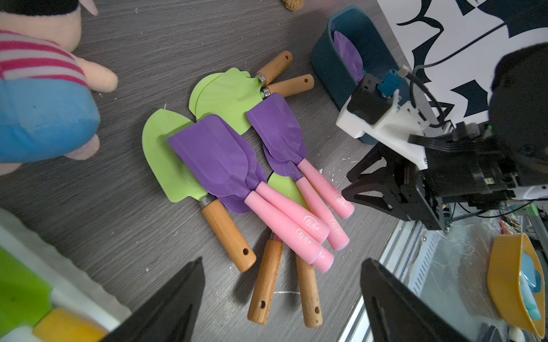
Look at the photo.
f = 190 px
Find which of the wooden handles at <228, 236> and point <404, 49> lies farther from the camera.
Looks like point <404, 49>.

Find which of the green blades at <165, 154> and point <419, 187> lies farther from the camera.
Looks like the green blades at <165, 154>.

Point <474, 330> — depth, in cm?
I'd say 44.9 centimetres.

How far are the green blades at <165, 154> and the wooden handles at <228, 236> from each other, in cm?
Around 10.5 centimetres.

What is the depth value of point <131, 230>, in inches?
7.4 inches or so.

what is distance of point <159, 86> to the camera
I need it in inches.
It's about 8.9 inches away.

